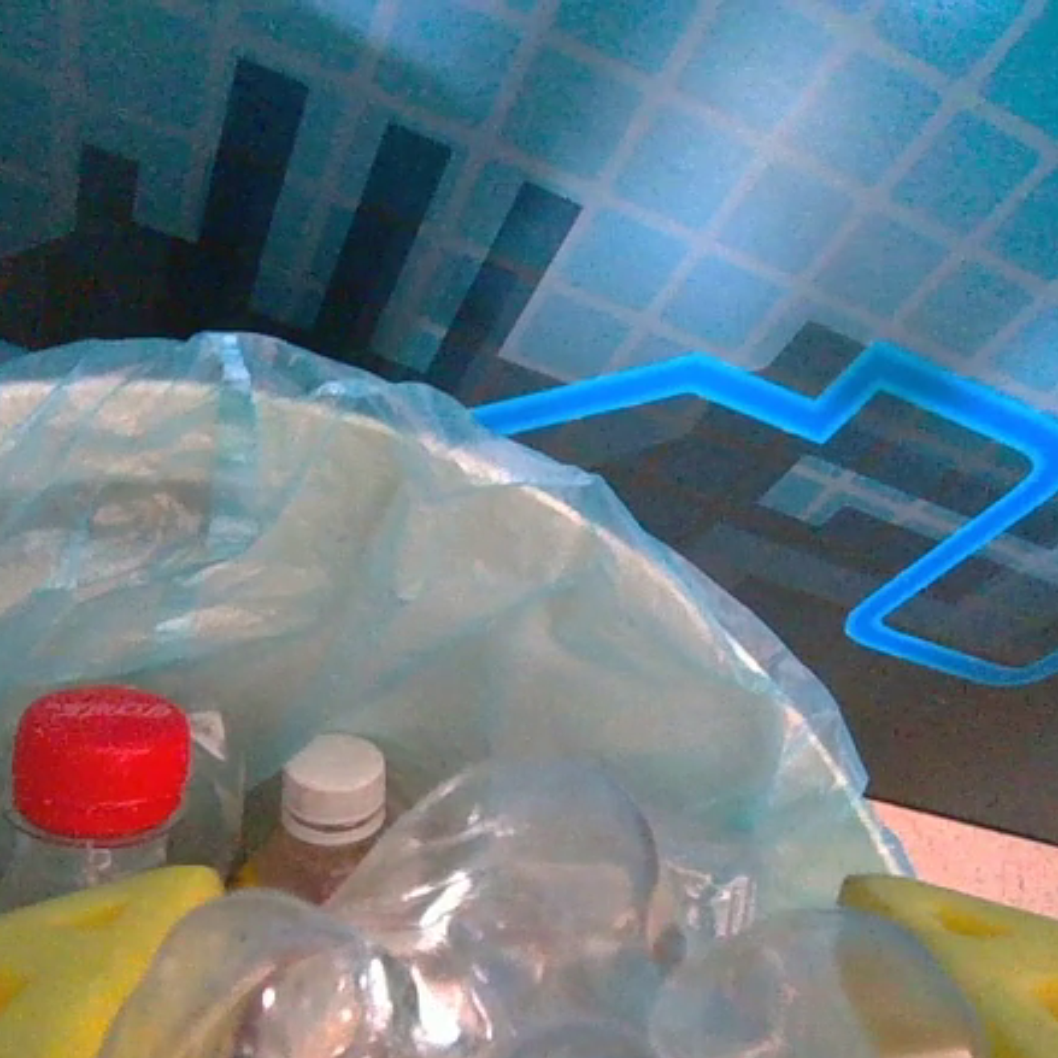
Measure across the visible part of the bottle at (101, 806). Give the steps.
Actual size ~ 2.8 cm
Edge pixels: (13, 792), (172, 819)
Size in pixels = sqrt((172 - 13)**2 + (819 - 792)**2) = 161 px
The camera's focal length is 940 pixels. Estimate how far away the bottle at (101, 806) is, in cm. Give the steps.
Depth = focal length * actual size / size in pixels = 940 * 2.8 / 161 = 16.3 cm
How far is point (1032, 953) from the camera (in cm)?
7.2
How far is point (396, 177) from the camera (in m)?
0.28
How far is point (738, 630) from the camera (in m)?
0.20
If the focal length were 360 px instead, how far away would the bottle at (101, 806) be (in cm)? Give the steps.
Depth = focal length * actual size / size in pixels = 360 * 2.8 / 161 = 6.3 cm
